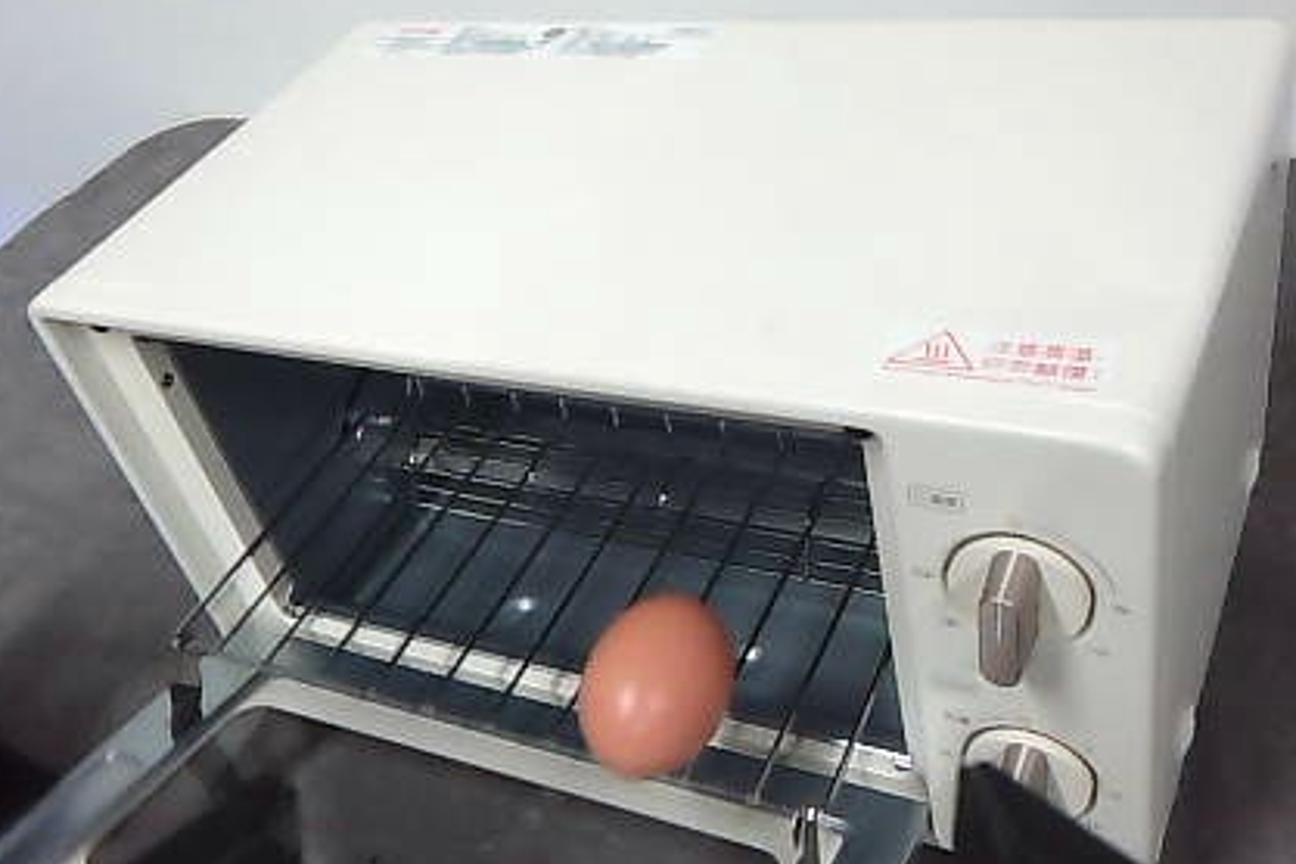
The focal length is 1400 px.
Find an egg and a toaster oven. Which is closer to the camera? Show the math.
Egg: pixel (657, 666), depth: about 39.3 cm
Toaster oven: pixel (853, 334), depth: about 35.4 cm
Comparison: 35.4 < 39.3
Closer: toaster oven
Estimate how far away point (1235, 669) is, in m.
0.504
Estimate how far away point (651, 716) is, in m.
0.387
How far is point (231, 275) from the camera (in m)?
0.447
